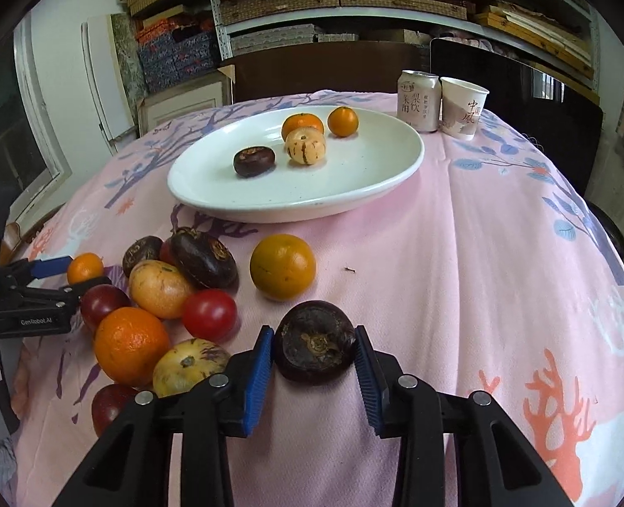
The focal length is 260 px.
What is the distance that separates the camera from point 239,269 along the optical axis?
171mm

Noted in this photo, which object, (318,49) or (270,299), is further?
(318,49)

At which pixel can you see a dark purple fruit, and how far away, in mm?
(314, 341), 105 mm

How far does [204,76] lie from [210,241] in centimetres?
128.8

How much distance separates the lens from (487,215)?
7.05 inches

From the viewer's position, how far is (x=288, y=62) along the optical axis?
90.6 centimetres

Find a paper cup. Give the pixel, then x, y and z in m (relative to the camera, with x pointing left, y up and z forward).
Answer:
[462, 108], at (-0.204, 0.202, 0.264)

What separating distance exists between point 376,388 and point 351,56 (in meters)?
1.18

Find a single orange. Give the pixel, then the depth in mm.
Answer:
[281, 267], 132 mm

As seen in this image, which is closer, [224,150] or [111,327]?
[111,327]

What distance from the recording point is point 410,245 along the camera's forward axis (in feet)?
0.56

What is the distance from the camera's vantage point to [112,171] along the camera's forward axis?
1.235ft

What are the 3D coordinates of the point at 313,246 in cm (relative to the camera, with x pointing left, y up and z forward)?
(-0.1, 0.5, 17.8)

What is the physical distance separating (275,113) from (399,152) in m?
0.20

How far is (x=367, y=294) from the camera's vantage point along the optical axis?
147mm

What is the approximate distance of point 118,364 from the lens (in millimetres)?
92

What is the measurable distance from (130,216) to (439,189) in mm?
334

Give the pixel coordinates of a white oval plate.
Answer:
[352,185]

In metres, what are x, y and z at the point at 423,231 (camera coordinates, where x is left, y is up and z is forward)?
(-0.083, 0.017, 0.177)

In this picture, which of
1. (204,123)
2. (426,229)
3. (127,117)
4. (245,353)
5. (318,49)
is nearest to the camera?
(245,353)

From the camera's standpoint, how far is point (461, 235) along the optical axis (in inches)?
6.64

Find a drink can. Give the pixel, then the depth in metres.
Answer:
[418, 101], 0.287 metres
